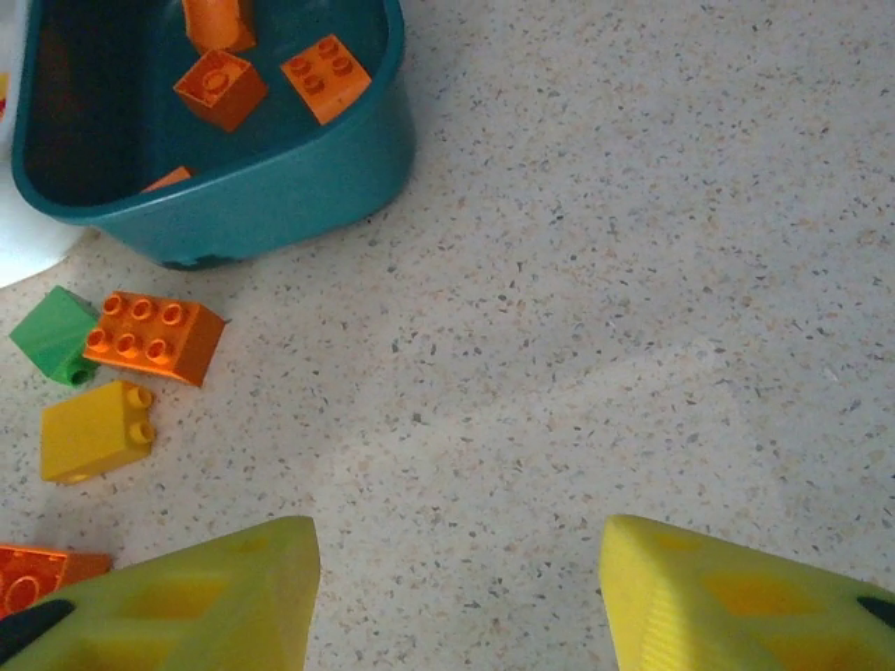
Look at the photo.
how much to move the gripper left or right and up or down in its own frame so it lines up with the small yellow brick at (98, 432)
You'd move 5.7 inches to the left and 2.3 inches down.

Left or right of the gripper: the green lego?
Left, as far as I can tell.

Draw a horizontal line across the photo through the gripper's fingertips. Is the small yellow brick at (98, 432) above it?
Yes.

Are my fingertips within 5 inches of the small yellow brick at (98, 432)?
no

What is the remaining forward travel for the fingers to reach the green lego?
Roughly 5.9 inches.

